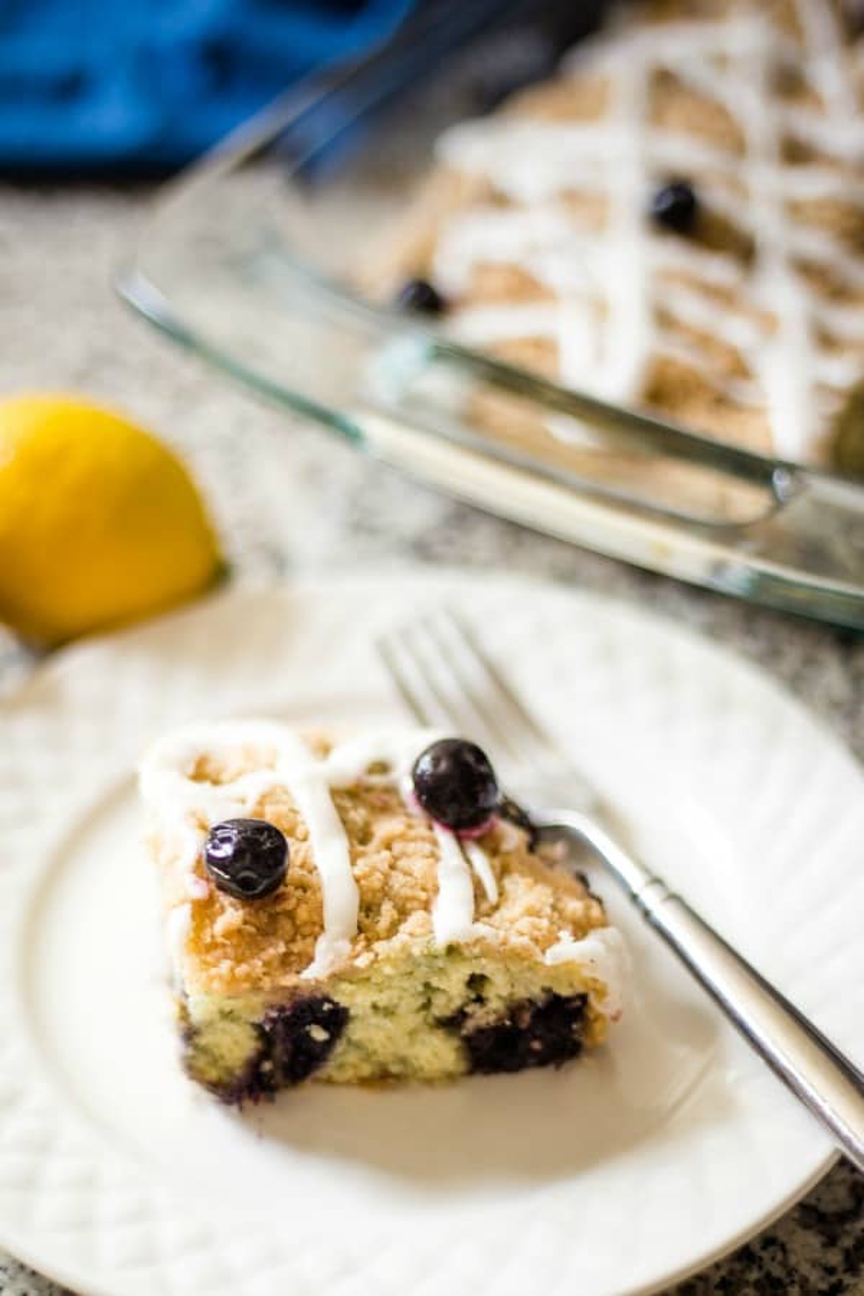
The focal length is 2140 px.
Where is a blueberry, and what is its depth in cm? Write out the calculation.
Location: (455, 784)
Opposite edges: (432, 743), (480, 825)
Apparent span = √((480 - 432)² + (825 - 743)²) = 95 px
Physical span ≈ 1.7 cm
Depth = focal length × physical span / apparent span = 2140 × 1.7 / 95 = 38.3 cm
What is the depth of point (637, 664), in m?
0.45
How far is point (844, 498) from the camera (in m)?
0.44
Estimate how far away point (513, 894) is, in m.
0.38
